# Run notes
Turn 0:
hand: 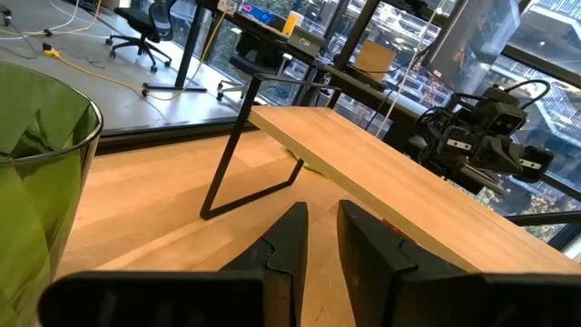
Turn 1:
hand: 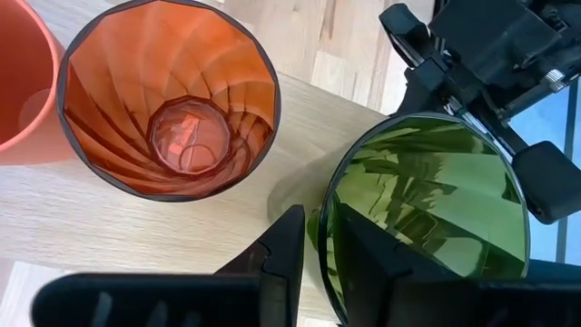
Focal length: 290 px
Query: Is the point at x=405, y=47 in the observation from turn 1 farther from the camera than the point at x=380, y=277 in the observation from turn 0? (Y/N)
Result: Y
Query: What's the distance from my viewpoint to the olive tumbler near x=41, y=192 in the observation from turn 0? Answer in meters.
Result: 0.117 m
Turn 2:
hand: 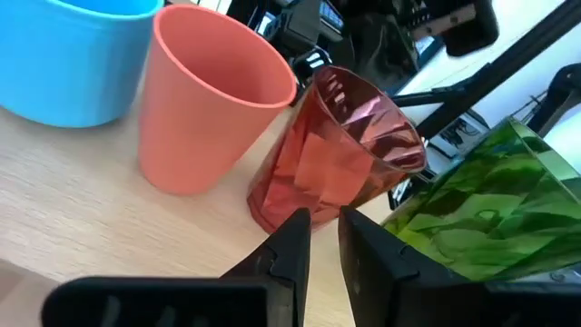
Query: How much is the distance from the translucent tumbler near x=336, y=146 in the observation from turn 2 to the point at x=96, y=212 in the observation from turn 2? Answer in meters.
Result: 0.145 m
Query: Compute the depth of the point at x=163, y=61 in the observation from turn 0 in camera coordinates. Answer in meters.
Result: 3.222 m
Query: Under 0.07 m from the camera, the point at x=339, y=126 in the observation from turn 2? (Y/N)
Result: N
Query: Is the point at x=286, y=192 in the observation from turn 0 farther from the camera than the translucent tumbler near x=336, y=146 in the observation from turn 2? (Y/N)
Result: Y
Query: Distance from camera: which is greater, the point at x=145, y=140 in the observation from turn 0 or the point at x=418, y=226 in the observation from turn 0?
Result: the point at x=145, y=140 in the observation from turn 0
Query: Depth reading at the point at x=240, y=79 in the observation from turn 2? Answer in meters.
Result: 0.194 m
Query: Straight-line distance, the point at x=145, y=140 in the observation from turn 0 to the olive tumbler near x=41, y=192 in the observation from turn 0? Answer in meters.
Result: 0.314 m
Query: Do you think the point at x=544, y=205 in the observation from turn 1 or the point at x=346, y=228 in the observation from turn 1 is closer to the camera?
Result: the point at x=346, y=228 in the observation from turn 1
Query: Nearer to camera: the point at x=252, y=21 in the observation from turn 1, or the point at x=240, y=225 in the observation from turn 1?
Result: the point at x=240, y=225 in the observation from turn 1
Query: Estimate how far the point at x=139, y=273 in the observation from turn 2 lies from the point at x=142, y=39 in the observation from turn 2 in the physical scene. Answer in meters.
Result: 0.133 m
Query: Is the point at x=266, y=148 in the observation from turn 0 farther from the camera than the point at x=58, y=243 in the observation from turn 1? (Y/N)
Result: Y
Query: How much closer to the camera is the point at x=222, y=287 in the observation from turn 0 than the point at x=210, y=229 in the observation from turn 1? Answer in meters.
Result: 0.200 m
